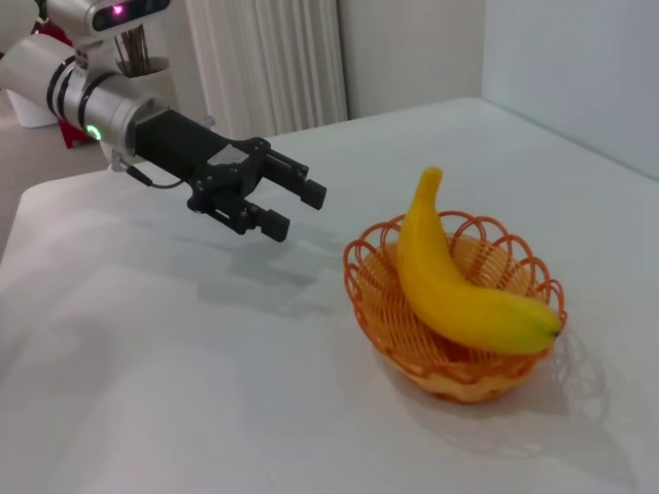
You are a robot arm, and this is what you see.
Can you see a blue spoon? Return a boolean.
false
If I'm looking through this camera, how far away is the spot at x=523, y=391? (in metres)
0.37
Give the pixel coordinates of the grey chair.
not found
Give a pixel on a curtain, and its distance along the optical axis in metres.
x=273, y=62, 1.91 m
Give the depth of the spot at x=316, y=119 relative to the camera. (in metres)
2.09
